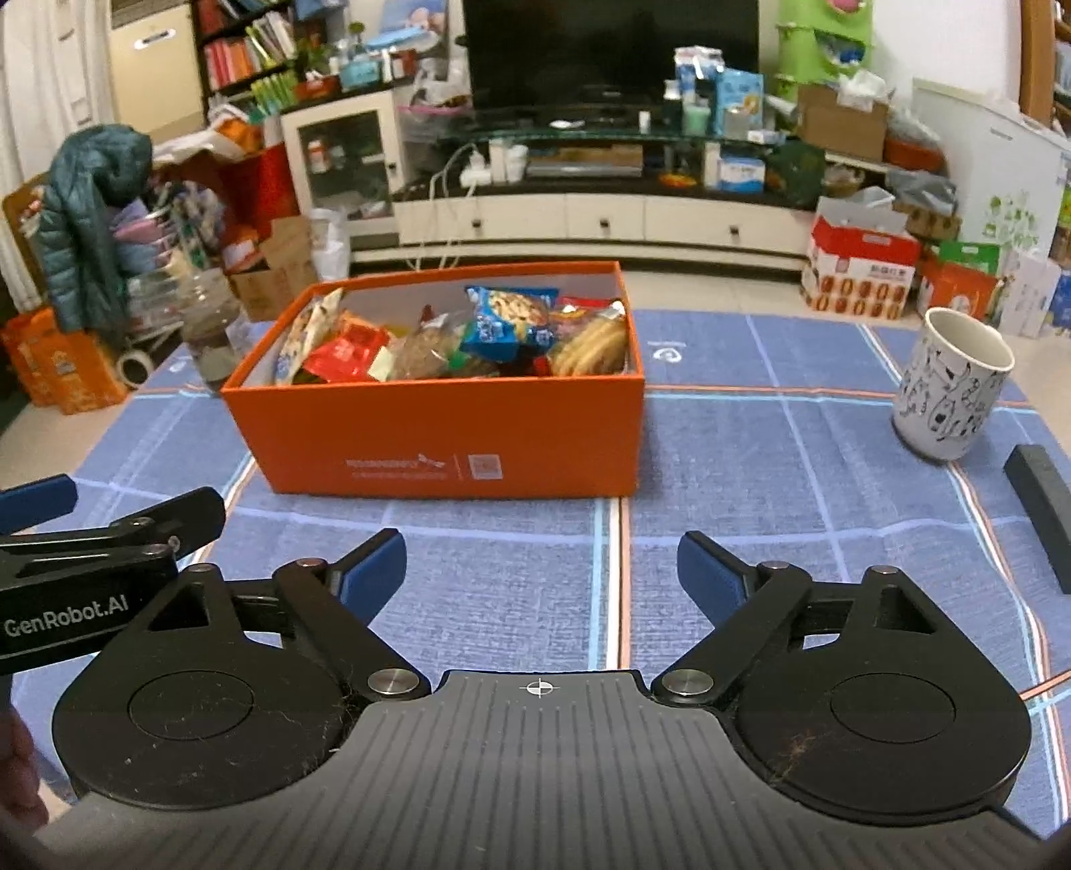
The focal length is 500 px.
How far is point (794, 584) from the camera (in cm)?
8.1
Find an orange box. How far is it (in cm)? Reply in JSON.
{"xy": [492, 436], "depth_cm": 29.7}
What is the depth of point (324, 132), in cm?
143.8
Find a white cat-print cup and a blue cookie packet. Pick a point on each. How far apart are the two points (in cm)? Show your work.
White cat-print cup: pixel (961, 363), depth: about 27.0 cm
Blue cookie packet: pixel (511, 318), depth: about 31.8 cm
Gap in the image plane: about 32.7 cm
Depth gap = 31.8 - 27.0 = 4.8 cm
Straight-line distance = sqrt(gap in the image plane^2 + depth gap^2) = sqrt(32.7^2 + 4.8^2) = 33.1 cm
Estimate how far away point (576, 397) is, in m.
0.28
